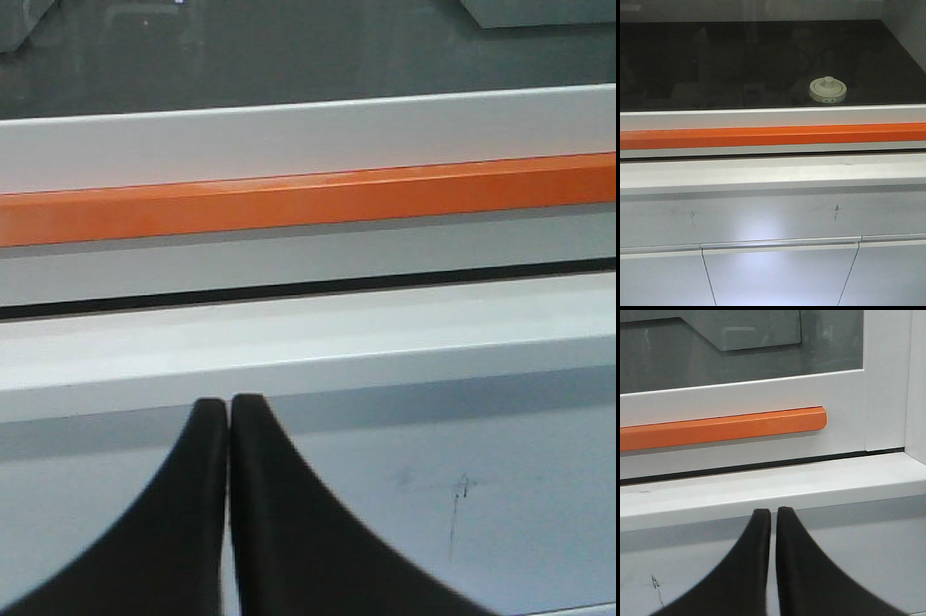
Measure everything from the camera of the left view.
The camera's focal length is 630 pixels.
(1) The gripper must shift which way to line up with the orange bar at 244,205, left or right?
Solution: I'd say right.
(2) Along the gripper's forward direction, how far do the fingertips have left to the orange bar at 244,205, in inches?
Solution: Estimated 8.0 inches.
